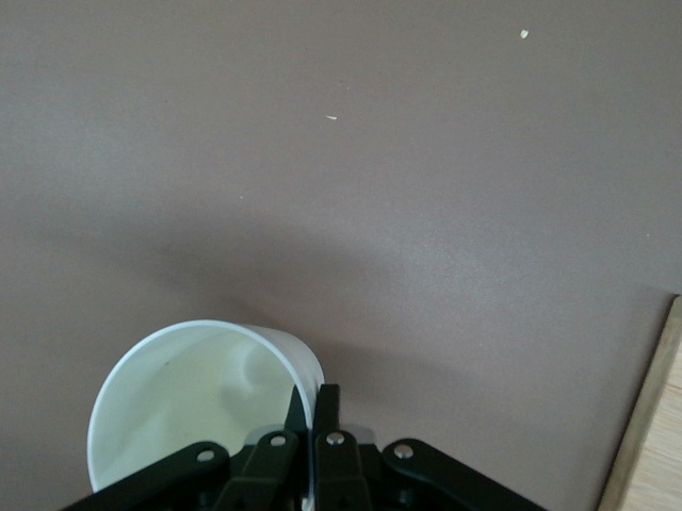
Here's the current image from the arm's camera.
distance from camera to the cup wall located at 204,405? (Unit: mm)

186

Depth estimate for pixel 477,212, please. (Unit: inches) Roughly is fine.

10

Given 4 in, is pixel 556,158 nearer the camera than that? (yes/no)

no

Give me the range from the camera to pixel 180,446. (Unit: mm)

167

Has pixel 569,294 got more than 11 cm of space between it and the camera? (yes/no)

yes

